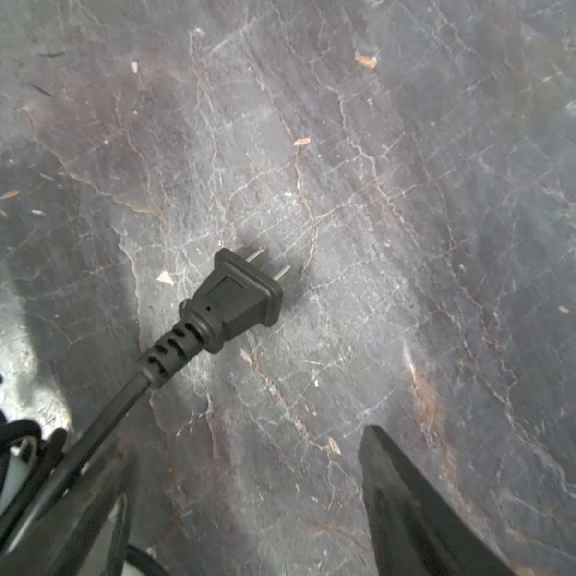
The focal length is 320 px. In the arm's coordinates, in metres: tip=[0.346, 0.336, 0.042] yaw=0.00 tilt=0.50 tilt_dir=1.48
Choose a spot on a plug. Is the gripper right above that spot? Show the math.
Plug: at (236, 294)
Going straight down, the gripper lands at: (240, 422)
Gap right in the image ≈ -0.002 m
Gap up in the image ≈ 0.047 m
Image right, in the arm's axes = (cos(yaw), sin(yaw)) = (cos(0.00), sin(0.00)) = (1.000, 0.000)
Image up, in the arm's axes = (-sin(yaw), cos(yaw)) = (0.000, 1.000)
Move = gap right × image right + gap up × image up = -0.002 × (1.000, 0.000) + 0.047 × (0.000, 1.000) = (-0.002, 0.047) m
Goal = tip + move = (0.346, 0.336) + (-0.002, 0.047) = (0.344, 0.383) m
Distance to move = √((-0.002)² + 0.047²) = 0.047 m
Lined up (within 0.02 m)? 0.047 ≥ 0.02, so no
